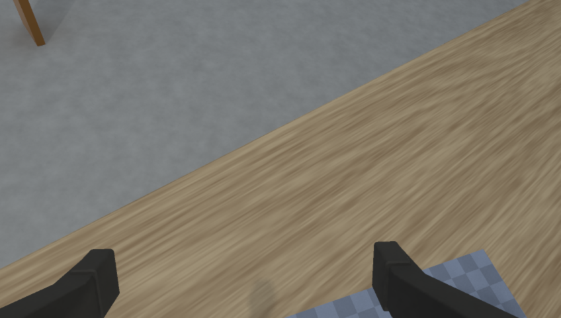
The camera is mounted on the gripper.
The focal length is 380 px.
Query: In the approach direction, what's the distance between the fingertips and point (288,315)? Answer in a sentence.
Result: Projected onto the approach axis, the distance from the fingertips to point (288,315) comes to 0.096 metres.
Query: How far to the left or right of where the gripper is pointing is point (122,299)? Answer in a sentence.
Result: To be in line with point (122,299), the fingertips should slide 0.083 metres left.
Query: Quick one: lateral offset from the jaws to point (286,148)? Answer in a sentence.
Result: The side-to-side move that centers the gripper on point (286,148) is 0.022 metres right.
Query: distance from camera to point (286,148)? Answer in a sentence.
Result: The estimated depth of point (286,148) from the camera is 0.325 metres.
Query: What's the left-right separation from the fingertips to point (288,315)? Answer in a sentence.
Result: To be in line with point (288,315), the fingertips should slide 0.019 metres right.
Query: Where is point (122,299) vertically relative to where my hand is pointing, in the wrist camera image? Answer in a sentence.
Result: The TCP, moving up or down in the tool frame to center on point (122,299), needs to go 0.074 metres down.
